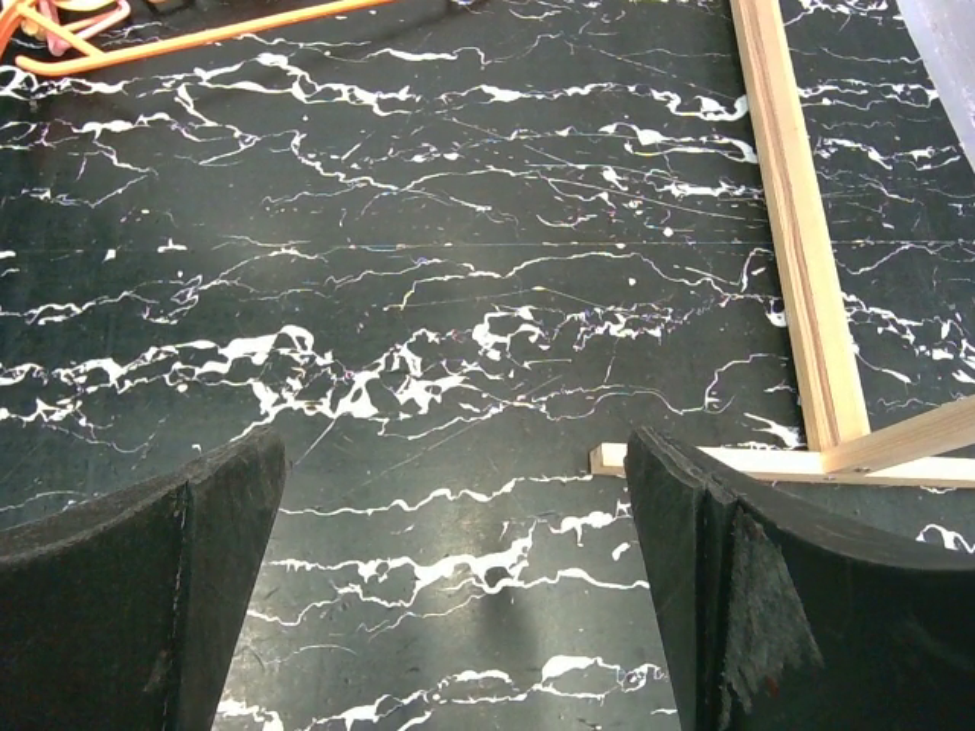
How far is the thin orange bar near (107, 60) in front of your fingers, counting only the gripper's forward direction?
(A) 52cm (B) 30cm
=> B
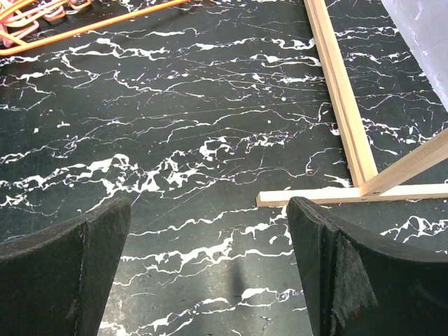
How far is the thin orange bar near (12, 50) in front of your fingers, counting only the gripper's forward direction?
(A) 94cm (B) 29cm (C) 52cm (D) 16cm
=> B
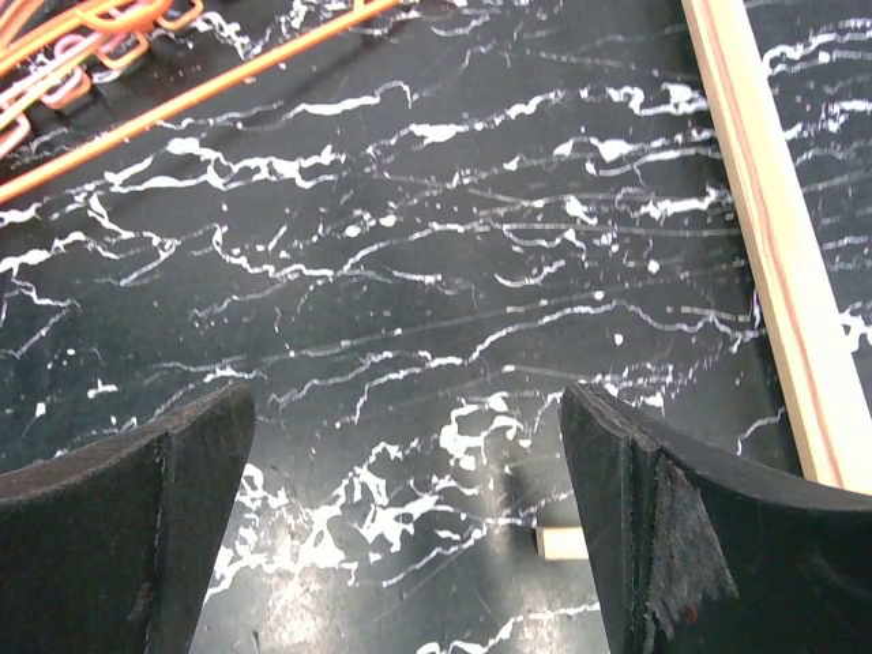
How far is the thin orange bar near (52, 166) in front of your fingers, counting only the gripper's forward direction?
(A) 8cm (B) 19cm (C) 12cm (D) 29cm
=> B
